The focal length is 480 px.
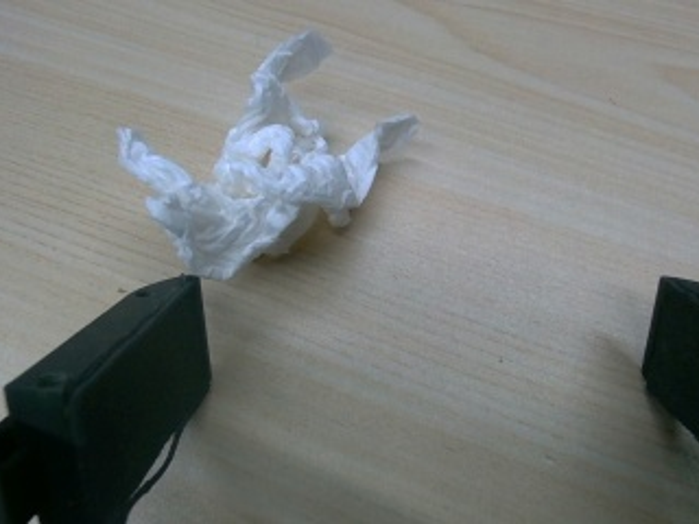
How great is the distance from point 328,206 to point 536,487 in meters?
0.07

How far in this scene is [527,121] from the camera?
129 millimetres

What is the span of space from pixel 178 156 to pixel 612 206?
0.11 metres

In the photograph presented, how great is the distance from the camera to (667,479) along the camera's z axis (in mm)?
86

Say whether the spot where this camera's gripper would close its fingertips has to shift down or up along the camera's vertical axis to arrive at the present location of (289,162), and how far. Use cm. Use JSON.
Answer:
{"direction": "up", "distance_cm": 2.6}

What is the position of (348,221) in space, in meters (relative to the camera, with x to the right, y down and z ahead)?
(0.000, -0.010, 0.114)

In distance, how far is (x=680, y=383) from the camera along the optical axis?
0.242 feet

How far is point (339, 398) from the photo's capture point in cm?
9.8

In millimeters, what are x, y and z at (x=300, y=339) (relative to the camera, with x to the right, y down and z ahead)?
(-10, 17, 104)

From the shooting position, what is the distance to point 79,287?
0.11 metres

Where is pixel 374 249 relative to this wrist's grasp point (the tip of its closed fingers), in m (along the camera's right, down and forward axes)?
(-0.011, -0.009, 0.002)

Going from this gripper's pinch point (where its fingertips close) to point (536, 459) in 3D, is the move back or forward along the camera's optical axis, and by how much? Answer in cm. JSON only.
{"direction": "back", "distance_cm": 2.2}

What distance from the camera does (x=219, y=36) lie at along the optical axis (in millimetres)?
152

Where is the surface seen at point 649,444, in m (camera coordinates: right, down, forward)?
(0.060, 0.036, 0.089)

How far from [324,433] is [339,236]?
0.04 m

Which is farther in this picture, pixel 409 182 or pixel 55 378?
pixel 409 182

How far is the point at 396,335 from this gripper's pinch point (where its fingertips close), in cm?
1.4

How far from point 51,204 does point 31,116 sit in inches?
1.31

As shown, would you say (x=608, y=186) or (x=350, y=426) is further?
(x=608, y=186)

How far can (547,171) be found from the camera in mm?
121

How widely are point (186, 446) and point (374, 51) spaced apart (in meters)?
0.12

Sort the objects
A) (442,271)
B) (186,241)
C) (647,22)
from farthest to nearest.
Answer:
(647,22) → (442,271) → (186,241)

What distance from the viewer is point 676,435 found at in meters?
0.09

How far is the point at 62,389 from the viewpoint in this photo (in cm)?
5.5

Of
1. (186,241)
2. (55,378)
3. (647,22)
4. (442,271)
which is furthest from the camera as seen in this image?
(647,22)
